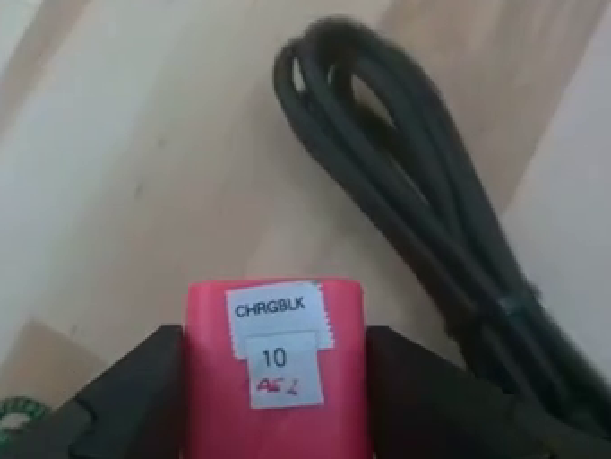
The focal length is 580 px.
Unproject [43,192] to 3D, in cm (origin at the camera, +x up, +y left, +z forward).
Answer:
(1.0, 6.9, 14.6)

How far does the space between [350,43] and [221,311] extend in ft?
0.22

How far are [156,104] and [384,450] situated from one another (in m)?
0.10

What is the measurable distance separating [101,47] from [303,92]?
0.06m

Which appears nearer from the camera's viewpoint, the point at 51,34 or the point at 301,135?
the point at 301,135

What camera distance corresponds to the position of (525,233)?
139 millimetres

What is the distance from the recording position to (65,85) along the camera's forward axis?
152 millimetres

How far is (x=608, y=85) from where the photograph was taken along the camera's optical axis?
5.75 inches

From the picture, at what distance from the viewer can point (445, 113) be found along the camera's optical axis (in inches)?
5.14

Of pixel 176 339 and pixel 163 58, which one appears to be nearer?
pixel 176 339

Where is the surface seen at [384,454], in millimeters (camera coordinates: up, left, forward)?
(-36, -12, 94)

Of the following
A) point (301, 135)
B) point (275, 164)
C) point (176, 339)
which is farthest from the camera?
point (275, 164)

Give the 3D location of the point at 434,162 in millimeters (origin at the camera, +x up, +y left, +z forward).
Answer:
(14, -26, 125)

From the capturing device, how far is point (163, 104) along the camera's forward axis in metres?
0.15

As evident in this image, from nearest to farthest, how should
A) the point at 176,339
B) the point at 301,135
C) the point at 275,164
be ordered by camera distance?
1. the point at 176,339
2. the point at 301,135
3. the point at 275,164

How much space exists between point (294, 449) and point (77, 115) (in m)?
0.11

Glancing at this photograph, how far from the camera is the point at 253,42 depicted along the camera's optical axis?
0.500 ft

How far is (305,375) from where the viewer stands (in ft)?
0.30

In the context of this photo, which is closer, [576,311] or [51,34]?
[576,311]

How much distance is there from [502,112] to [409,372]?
0.08m

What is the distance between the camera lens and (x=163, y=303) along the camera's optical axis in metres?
0.14

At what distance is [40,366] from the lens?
5.35 inches

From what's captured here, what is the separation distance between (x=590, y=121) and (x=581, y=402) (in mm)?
66
